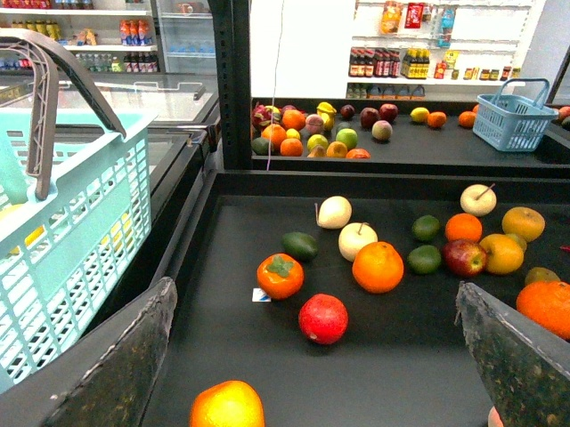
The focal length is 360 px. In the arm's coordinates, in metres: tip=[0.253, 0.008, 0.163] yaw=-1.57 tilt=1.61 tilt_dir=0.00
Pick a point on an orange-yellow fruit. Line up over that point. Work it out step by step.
Orange-yellow fruit: pixel (227, 405)
Spot straight below the gripper: below the picture
Gap right in the picture ~ -0.066 m
Gap up in the picture ~ 0.196 m
Picture right, in the arm's axes = (cos(yaw), sin(yaw)) = (cos(-1.57), sin(-1.57)) = (0.001, -1.000)
Picture up, in the arm's axes = (-sin(yaw), cos(yaw)) = (1.000, 0.001)
Move = gap right * picture right + gap up * picture up = -0.066 * (0.001, -1.000) + 0.196 * (1.000, 0.001) = (0.196, 0.066) m
New position = tip + move = (0.253, 0.008) + (0.196, 0.066) = (0.449, 0.074) m
Distance to move = sqrt(0.196**2 + 0.066**2) = 0.207 m
Lined up already (within 0.02 m)? 0.207 >= 0.02, so no
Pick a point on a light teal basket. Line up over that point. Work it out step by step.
Light teal basket: pixel (62, 231)
Spot straight below the gripper: below the picture
Gap right in the picture ~ -0.212 m
Gap up in the picture ~ 0.207 m
Picture right, in the arm's axes = (cos(yaw), sin(yaw)) = (cos(-1.57), sin(-1.57)) = (0.001, -1.000)
Picture up, in the arm's axes = (-sin(yaw), cos(yaw)) = (1.000, 0.001)
Move = gap right * picture right + gap up * picture up = -0.212 * (0.001, -1.000) + 0.207 * (1.000, 0.001) = (0.207, 0.212) m
New position = tip + move = (0.253, 0.008) + (0.207, 0.212) = (0.460, 0.220) m
Distance to move = sqrt(0.207**2 + 0.212**2) = 0.296 m
Lined up already (within 0.02 m)? 0.296 >= 0.02, so no
